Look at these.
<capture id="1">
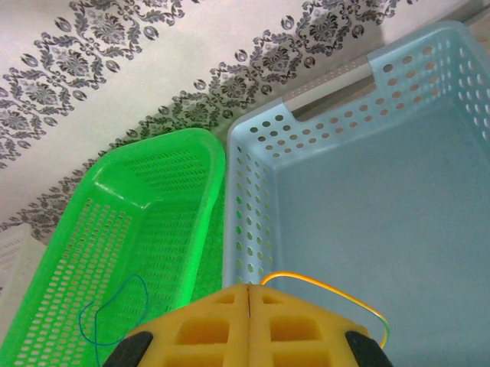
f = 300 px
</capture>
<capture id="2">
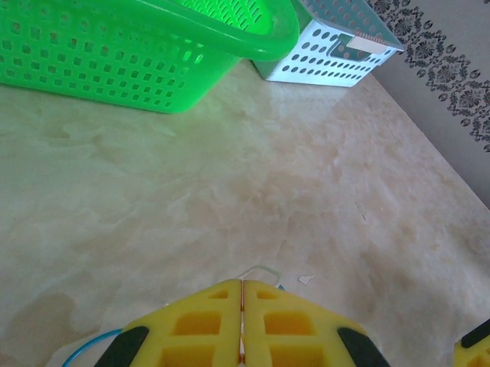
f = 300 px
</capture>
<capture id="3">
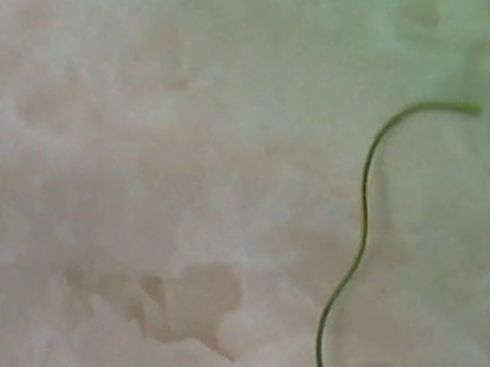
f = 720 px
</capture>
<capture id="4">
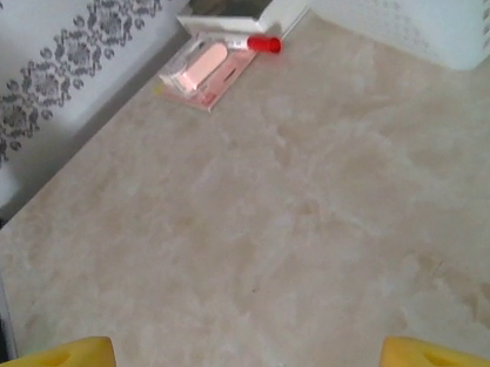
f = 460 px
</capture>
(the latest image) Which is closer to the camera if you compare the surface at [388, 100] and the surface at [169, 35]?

The surface at [388, 100] is in front.

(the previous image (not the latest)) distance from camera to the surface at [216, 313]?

Looks like 214 mm.

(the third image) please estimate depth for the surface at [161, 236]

Maybe 235 mm.

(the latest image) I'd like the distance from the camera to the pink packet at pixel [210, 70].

About 512 mm.

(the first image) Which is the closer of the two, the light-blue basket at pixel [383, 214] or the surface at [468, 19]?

Pretty sure it's the light-blue basket at pixel [383, 214].

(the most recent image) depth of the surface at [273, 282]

Close to 307 mm.

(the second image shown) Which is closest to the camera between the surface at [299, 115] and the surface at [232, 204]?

The surface at [232, 204] is in front.

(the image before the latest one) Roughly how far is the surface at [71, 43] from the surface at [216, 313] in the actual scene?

Roughly 132 mm in a straight line.

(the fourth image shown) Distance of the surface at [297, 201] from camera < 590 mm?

Yep.

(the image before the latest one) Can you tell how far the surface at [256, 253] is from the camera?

I'd estimate 213 mm.

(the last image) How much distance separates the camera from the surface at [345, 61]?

Its depth is about 407 mm.

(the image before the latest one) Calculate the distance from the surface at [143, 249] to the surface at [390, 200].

Roughly 86 mm.

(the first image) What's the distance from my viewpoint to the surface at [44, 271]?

The depth is 371 mm.

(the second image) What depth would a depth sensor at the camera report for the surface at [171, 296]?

I'd estimate 161 mm.

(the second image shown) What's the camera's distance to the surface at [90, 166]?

Maybe 176 mm.

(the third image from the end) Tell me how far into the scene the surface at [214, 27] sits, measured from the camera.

Maybe 136 mm.

